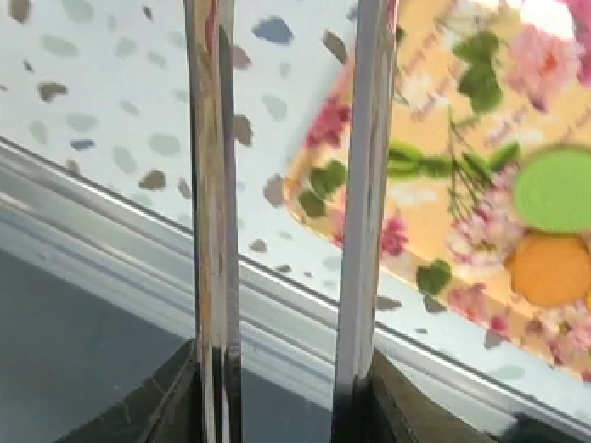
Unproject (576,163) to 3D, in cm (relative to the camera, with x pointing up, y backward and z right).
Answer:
(2.5, -29.9, 12.4)

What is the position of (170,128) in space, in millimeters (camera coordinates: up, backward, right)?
(50, -364, -67)

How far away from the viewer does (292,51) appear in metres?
0.32

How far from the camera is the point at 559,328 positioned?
0.36 metres

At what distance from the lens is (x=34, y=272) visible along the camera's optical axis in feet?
1.51

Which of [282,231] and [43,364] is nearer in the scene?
[282,231]

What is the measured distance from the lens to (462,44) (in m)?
0.29

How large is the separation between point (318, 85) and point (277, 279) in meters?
0.13

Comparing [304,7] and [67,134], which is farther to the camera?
[67,134]

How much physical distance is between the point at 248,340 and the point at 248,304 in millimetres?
31

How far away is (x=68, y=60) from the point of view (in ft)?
1.17

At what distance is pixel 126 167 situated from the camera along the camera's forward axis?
1.275 feet

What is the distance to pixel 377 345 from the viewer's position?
413 mm

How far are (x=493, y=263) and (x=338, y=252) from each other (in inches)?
3.33

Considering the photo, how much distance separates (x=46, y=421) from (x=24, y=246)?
0.21 meters

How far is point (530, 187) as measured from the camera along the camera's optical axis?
1.023 ft

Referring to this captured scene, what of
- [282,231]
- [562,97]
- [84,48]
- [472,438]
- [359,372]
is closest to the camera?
[472,438]

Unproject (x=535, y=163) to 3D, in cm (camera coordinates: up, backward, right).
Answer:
(2.6, -30.6, 10.9)

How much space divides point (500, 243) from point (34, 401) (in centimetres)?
41.6

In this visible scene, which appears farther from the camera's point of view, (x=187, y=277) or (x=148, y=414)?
(x=187, y=277)

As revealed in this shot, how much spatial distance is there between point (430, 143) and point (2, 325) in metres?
0.36

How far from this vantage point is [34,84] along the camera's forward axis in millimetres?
373

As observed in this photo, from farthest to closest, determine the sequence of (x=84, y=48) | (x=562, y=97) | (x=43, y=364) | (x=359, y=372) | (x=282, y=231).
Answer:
(x=43, y=364) → (x=282, y=231) → (x=84, y=48) → (x=562, y=97) → (x=359, y=372)
